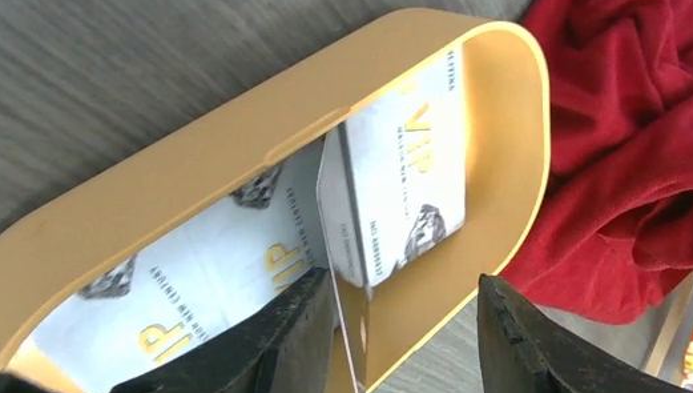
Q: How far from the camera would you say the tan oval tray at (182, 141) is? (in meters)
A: 0.152 meters.
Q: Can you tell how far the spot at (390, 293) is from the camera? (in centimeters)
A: 22.0 centimeters.
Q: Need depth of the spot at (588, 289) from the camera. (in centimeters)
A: 33.1 centimeters.
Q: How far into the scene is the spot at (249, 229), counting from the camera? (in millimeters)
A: 175 millimeters.
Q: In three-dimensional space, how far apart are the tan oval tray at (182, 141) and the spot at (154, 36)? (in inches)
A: 1.1 inches.
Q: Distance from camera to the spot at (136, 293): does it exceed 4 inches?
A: Yep.
